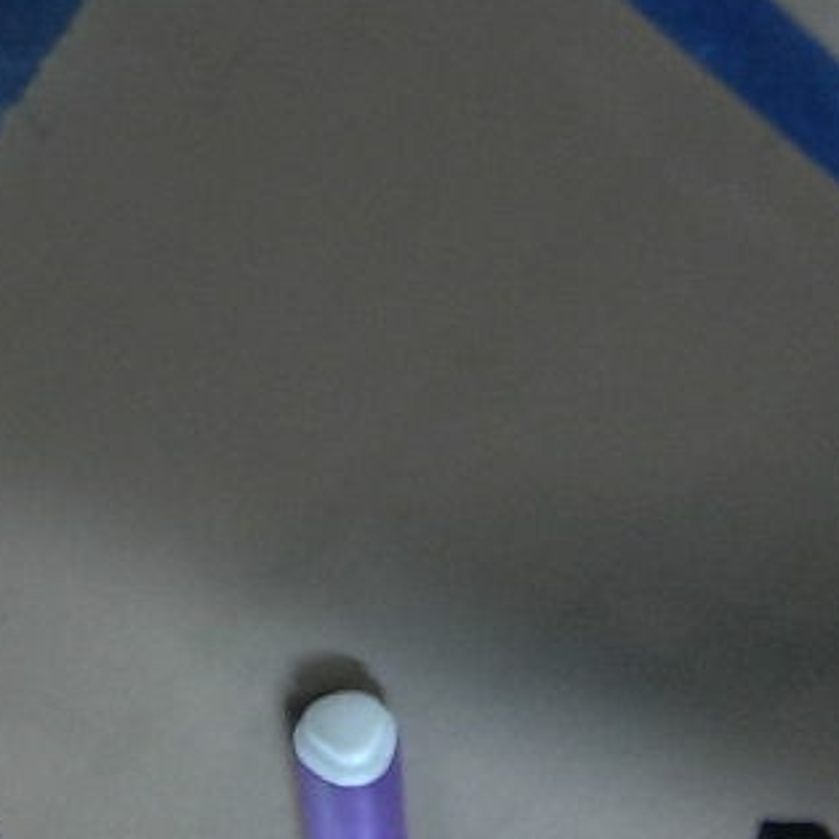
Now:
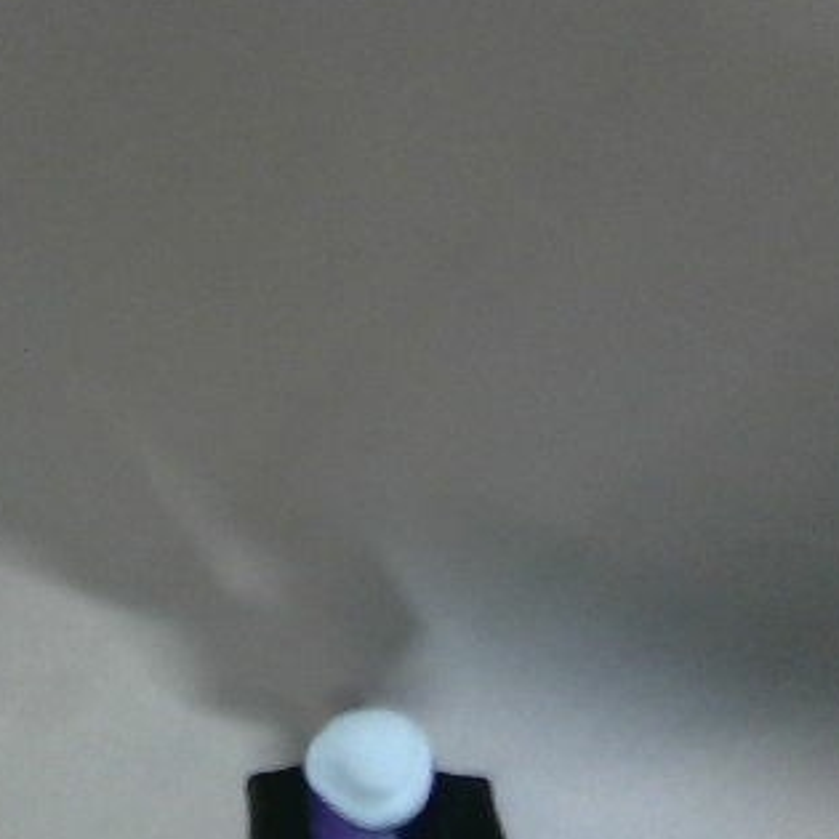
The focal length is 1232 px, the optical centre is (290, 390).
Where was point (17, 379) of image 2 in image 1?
[116, 452]
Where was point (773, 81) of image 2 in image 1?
[726, 223]
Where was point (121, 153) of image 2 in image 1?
[212, 271]
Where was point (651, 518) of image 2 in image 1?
[638, 582]
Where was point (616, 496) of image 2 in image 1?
[608, 563]
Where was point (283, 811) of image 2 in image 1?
moved
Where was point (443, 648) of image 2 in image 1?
[461, 697]
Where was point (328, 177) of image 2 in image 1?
[375, 292]
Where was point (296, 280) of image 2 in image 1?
[347, 375]
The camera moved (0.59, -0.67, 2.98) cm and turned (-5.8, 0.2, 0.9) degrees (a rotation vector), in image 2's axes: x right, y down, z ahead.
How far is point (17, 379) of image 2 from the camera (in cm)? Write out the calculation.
In image 1: (116, 452)
Lens distortion: small
Corrected for the turn = (116, 452) rotated by (5.8, -0.2, -0.9) degrees = (112, 330)
Shift in x = 112 − 17 = 95 px
Pixels from centre = 112 − 290 = -178 px
Depth = (focal length × move right − pixels from centre × move ahead) / shift = (1232 × 0.59 − (-178) × 2.98) / 95 = (726.88 − (-530.44)) / 95 = 1257.32 / 95 = 13.2 cm
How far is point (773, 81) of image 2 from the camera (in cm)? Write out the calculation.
In image 1: (726, 223)
Lens distortion: small
Corrected for the turn = (726, 223) rotated by (5.8, -0.2, -0.9) degrees = (726, 87)
Shift in x = 726 − 773 = -47 px
Pixels from centre = 726 − 290 = 436 px
Depth = (focal length × move right − pixels from centre × move ahead) / shift = (1232 × 0.59 − 436 × 2.98) / (-47) = (726.88 − 1299.28) / (-47) = -572.4 / (-47) = 12.2 cm
